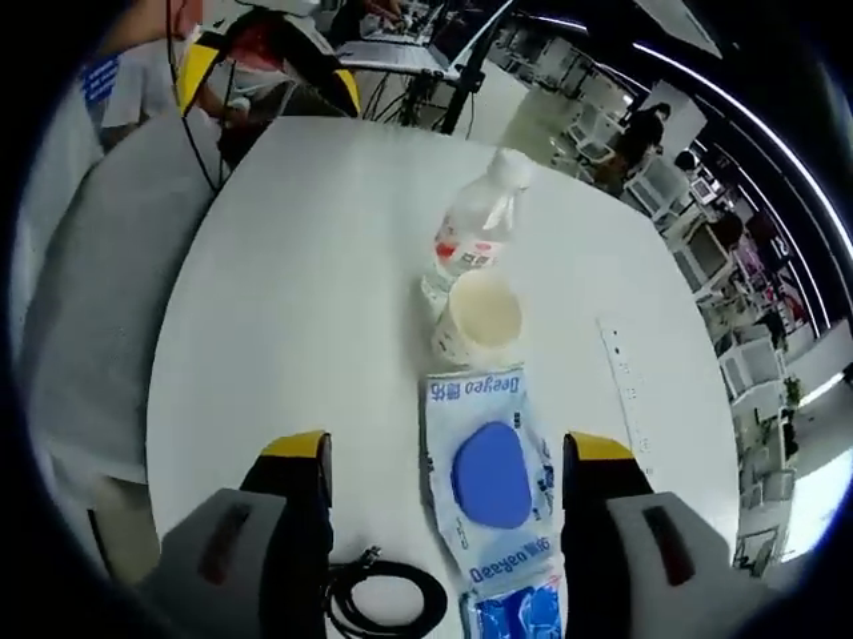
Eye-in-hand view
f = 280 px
The vertical direction in the picture that takes the bottle to the blue-and-white packet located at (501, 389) is down.
The translation of the blue-and-white packet located at (501, 389) that puts it where the paper cup located at (477, 329) is, in camera coordinates, is 3.1 centimeters to the left, 6.3 centimeters up and 5.0 centimeters back.
